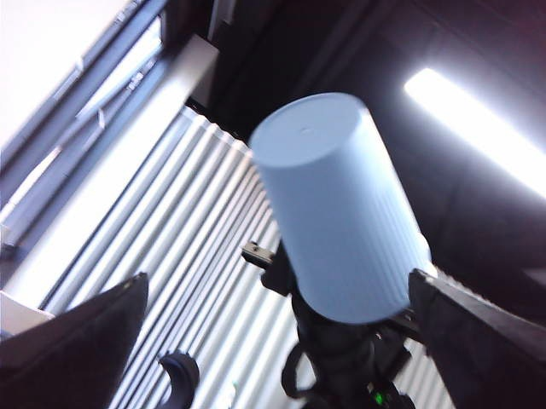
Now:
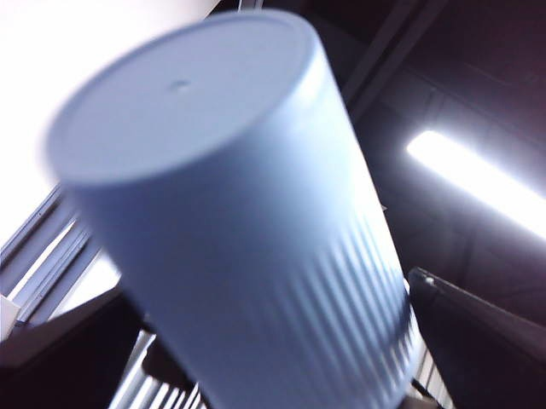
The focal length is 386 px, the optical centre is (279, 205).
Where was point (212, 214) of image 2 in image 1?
moved
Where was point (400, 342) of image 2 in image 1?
moved
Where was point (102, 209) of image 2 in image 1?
moved
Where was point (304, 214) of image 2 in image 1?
moved
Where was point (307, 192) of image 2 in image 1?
moved
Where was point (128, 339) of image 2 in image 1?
on the gripper
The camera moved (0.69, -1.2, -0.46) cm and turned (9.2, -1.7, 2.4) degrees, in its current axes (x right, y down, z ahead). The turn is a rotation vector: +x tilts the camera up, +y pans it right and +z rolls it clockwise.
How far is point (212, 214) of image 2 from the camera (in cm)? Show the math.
In image 1: it moved, so can't triangulate
Estimated depth ≈ 7.2 cm
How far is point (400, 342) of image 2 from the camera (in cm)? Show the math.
In image 1: it moved, so can't triangulate
Estimated depth ≈ 10.8 cm
